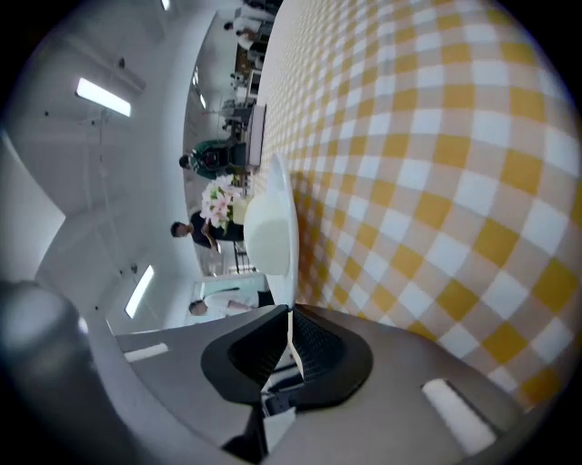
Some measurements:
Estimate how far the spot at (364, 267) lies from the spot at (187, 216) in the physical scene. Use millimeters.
about 3832 mm

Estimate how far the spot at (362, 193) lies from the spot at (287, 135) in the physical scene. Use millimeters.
about 140 mm

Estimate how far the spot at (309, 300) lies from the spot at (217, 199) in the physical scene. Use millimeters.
about 420 mm

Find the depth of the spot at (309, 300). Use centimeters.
about 11.9 cm

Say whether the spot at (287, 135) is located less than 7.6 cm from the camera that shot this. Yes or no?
no

